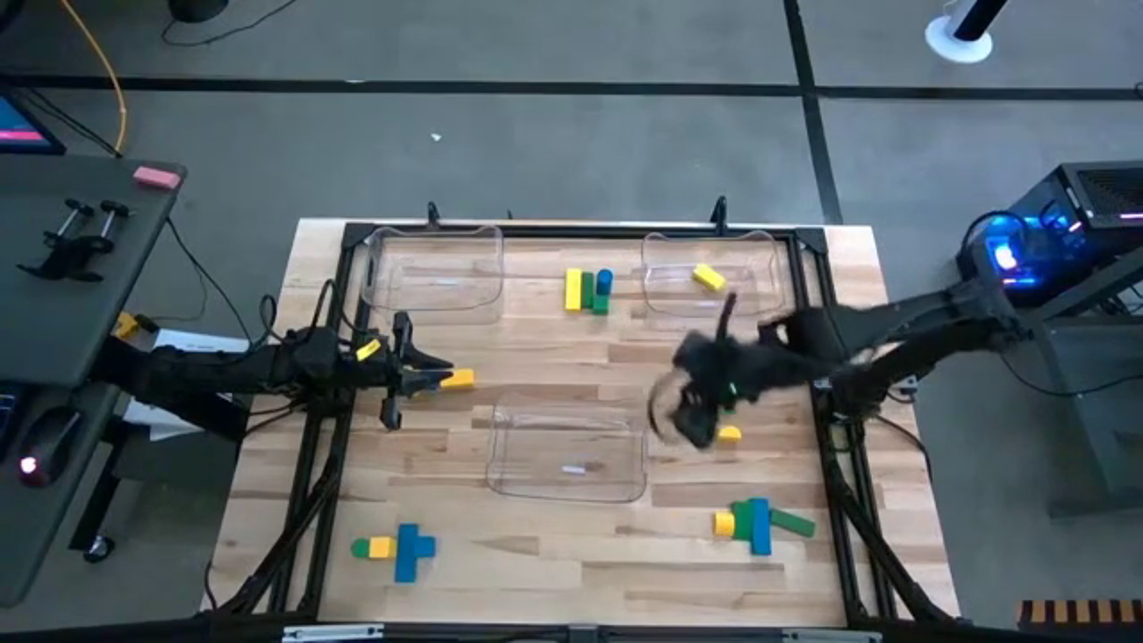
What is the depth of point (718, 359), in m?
0.631
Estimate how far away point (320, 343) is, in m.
0.793
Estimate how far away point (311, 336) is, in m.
0.796
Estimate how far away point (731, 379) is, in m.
0.616
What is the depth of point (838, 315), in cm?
62.8
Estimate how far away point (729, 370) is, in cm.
61.9
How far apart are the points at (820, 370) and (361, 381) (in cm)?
63.9
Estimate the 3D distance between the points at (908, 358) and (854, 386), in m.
0.103
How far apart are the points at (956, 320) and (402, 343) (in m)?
0.744
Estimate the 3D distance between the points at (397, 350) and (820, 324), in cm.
60.5
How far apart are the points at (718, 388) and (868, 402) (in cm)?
40.2
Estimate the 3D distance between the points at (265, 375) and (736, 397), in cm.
67.8
